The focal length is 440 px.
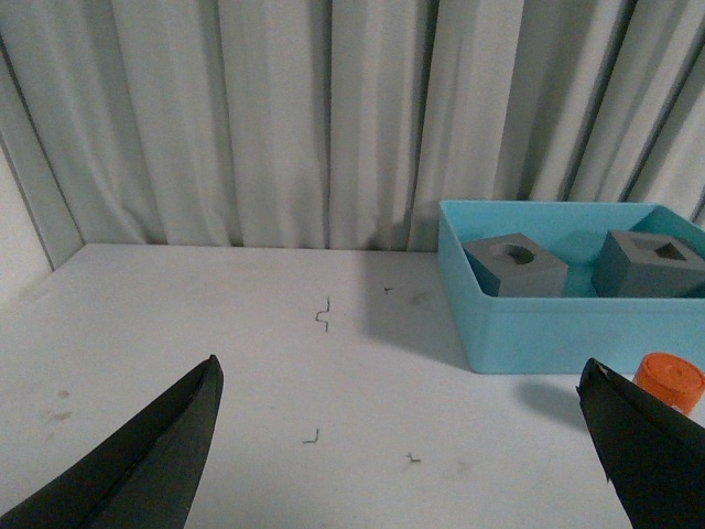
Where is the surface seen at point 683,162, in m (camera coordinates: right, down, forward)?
(0.456, -0.149, 0.599)

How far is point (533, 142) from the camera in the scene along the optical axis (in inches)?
23.71

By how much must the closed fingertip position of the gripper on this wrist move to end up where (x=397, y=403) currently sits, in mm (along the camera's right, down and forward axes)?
(35, 109, 330)

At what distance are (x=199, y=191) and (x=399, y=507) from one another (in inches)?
19.10

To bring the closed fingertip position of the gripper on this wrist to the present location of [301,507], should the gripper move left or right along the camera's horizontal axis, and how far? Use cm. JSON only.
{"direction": "left", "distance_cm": 4.9}

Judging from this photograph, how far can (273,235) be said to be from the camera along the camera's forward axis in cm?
67.7

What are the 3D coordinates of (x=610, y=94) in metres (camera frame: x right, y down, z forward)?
(0.326, -0.223, 0.548)

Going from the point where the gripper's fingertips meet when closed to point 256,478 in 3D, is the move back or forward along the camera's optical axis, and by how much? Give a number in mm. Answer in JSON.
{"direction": "forward", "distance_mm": 260}

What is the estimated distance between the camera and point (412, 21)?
0.509 m

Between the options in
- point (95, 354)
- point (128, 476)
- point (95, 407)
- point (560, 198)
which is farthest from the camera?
point (560, 198)

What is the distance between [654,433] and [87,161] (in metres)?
0.692

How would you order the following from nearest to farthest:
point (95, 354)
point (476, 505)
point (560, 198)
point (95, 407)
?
point (476, 505) < point (95, 407) < point (95, 354) < point (560, 198)

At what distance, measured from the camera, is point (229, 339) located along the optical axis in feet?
1.671

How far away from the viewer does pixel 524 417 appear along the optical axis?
41.8cm

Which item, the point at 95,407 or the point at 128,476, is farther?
the point at 95,407

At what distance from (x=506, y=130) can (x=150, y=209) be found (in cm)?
52.6

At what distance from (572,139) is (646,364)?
336mm

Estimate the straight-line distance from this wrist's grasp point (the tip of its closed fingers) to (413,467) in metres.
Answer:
0.309

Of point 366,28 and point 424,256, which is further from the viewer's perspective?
point 424,256

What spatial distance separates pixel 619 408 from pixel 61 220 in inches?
29.04

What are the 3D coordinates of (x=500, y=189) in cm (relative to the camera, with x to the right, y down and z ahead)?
(21.5, -11.9, 63.6)

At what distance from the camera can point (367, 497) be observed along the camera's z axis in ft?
1.143

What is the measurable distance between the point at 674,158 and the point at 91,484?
73.7 centimetres

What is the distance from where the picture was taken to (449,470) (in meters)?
0.370

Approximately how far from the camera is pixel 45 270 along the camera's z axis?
618 millimetres

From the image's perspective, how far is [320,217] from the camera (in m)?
0.659

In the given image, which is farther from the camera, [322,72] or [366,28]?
[322,72]
